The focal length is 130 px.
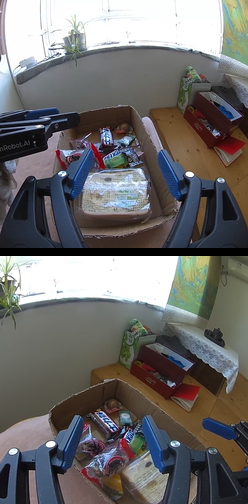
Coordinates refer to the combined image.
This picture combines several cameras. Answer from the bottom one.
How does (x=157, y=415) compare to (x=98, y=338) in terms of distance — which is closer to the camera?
(x=157, y=415)

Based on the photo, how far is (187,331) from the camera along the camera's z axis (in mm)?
933

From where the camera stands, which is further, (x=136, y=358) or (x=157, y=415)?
(x=136, y=358)

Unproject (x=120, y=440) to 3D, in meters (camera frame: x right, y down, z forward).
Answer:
(-0.003, 0.083, 0.172)

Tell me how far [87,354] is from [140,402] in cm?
54.0

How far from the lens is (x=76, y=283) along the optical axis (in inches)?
39.99

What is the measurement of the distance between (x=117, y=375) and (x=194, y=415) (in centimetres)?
52.6

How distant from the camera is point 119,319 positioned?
2.365 ft

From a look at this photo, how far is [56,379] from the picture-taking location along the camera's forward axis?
2.157 feet

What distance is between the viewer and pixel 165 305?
86.1 cm

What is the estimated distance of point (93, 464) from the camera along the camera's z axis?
0.142 metres

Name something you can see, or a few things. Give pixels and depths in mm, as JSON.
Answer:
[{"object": "dark chocolate bar", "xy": [106, 424], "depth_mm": 231}, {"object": "wrapped bread pack", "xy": [143, 478], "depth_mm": 154}, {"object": "round brown snack", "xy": [112, 405], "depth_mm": 280}, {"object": "open cardboard box", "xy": [80, 396], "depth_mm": 234}]

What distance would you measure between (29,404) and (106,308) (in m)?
0.672

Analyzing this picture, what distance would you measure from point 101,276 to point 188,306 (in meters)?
0.965

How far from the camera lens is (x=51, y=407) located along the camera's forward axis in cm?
73.3

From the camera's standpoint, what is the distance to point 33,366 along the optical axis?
517mm

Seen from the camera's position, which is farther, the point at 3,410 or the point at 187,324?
the point at 187,324

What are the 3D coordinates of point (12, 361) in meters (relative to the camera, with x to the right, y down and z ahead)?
(-0.478, -0.084, 0.424)
